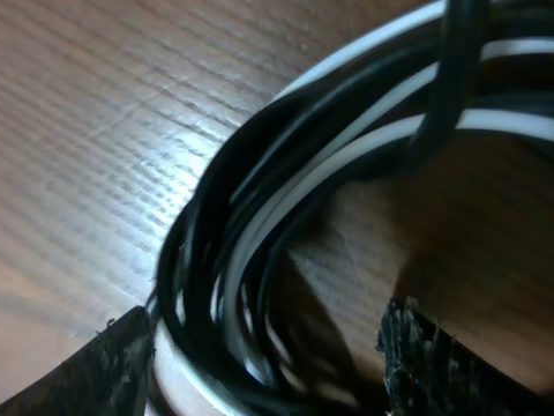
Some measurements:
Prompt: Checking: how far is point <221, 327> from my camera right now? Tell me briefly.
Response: In camera coordinates, point <221, 327> has a depth of 3.8in.

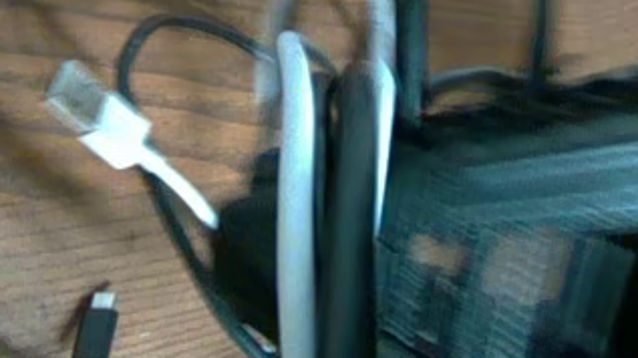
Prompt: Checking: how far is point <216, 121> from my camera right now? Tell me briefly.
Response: In camera coordinates, point <216, 121> has a depth of 10.3in.

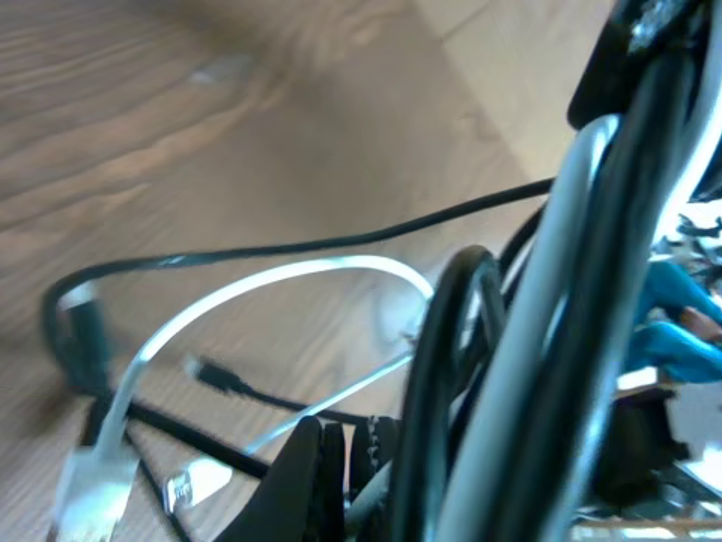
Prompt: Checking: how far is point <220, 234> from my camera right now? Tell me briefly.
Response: In camera coordinates, point <220, 234> has a depth of 13.2in.

